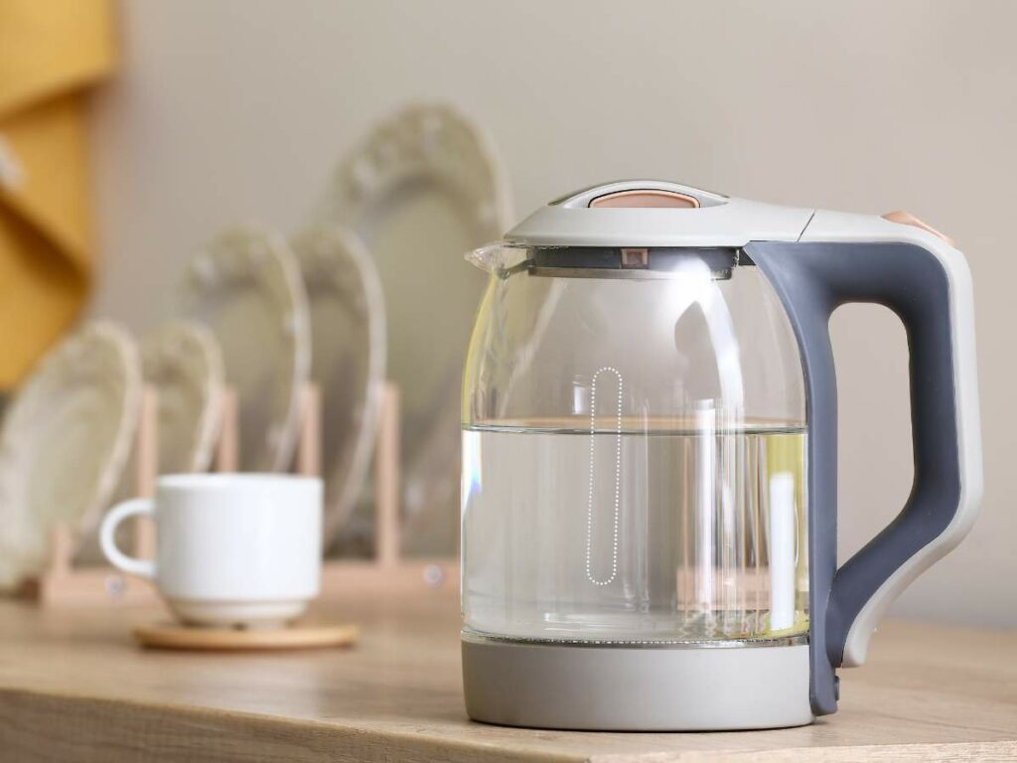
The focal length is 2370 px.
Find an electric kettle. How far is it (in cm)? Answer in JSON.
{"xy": [693, 457], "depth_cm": 91.8}
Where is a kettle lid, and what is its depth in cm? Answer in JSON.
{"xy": [654, 217], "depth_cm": 90.9}
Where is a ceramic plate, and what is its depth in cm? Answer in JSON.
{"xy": [424, 283], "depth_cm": 159.8}
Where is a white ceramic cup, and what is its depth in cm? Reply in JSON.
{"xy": [227, 545], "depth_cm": 120.2}
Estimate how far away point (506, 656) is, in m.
0.905
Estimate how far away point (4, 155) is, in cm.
194.2
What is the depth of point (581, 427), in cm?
92.8
